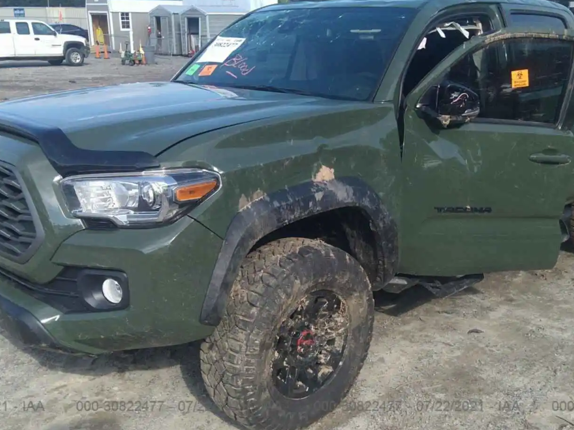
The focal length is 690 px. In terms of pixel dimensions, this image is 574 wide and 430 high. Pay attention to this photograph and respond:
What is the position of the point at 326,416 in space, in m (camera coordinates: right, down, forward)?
(0.20, 1.00, 3.41)

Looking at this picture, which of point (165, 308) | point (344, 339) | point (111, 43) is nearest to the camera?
point (165, 308)

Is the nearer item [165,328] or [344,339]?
[165,328]

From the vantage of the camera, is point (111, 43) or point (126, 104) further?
point (111, 43)

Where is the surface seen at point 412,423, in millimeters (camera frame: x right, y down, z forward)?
(614, 1019, 3350)

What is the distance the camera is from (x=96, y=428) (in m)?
3.32

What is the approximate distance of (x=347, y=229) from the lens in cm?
345

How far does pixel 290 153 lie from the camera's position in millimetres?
2972

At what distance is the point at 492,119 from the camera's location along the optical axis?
3864mm

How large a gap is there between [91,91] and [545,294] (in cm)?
342

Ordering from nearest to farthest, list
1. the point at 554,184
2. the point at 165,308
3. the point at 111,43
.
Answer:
the point at 165,308 → the point at 554,184 → the point at 111,43

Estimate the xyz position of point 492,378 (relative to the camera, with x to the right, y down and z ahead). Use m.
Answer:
(1.13, 0.90, 3.77)

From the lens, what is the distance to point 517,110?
13.2 feet

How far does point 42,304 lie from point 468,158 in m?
2.25

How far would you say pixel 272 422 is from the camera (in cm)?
308

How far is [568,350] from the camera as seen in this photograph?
162 inches

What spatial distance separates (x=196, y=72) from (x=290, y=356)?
7.04 feet

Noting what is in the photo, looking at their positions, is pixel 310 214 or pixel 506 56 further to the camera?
pixel 506 56

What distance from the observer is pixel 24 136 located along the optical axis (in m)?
2.90

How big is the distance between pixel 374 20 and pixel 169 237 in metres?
1.99

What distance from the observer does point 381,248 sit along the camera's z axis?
3.44 meters

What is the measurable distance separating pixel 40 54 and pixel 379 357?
92.5ft

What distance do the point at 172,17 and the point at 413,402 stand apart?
117 ft
